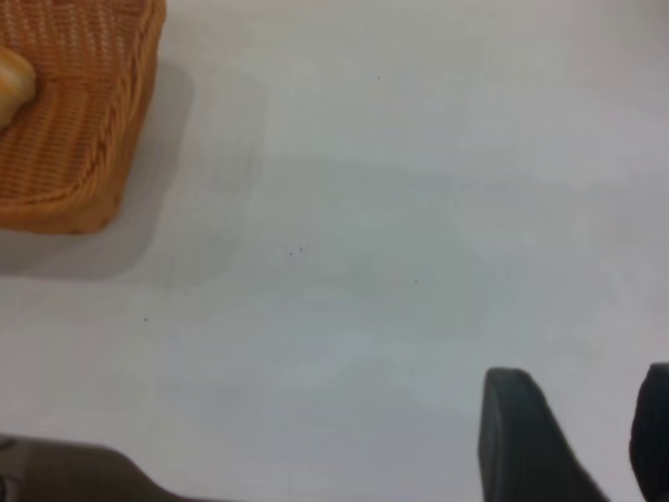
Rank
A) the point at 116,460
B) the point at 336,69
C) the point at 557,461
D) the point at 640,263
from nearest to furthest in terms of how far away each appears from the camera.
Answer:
the point at 557,461, the point at 116,460, the point at 640,263, the point at 336,69

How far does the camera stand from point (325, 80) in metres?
0.525

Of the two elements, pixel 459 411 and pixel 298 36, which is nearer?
pixel 459 411

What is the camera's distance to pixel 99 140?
386 millimetres

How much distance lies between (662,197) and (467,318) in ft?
0.594

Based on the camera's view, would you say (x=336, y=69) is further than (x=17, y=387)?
Yes

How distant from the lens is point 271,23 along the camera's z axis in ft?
1.805

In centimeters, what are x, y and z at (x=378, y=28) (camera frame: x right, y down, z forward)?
(4.3, -19.5, 54.9)

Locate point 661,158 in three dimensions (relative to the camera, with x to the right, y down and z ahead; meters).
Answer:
(0.255, -0.075, 0.494)

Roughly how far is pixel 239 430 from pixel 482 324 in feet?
0.578

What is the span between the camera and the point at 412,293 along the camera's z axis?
0.445m

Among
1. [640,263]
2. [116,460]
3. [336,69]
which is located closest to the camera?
[116,460]

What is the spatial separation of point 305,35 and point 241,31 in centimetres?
5.4

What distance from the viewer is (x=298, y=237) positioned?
463mm

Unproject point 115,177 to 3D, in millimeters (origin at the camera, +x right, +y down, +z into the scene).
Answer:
(-139, -51, 416)

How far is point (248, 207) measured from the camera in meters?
0.473

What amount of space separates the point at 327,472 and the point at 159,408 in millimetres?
114

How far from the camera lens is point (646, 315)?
17.36 inches

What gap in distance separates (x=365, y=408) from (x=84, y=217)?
21.6cm

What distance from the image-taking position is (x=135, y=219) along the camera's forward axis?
0.467 meters

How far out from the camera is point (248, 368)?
0.421 metres

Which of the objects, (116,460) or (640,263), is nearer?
(116,460)
